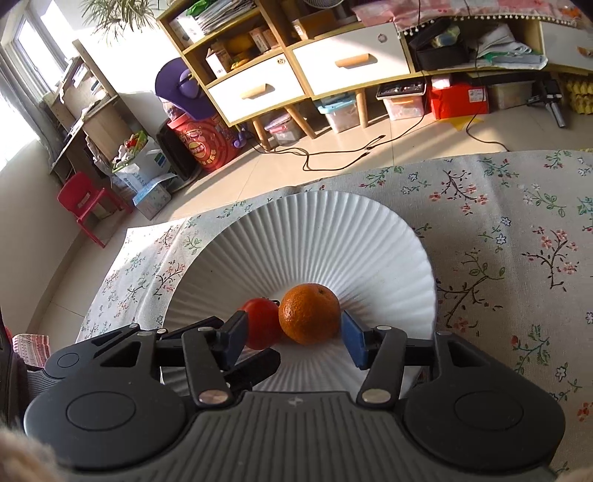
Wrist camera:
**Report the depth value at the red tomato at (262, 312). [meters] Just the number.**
0.183

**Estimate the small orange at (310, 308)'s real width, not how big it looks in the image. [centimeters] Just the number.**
3.9

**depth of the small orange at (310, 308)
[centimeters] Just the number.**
16.5

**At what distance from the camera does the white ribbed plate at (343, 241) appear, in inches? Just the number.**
8.1

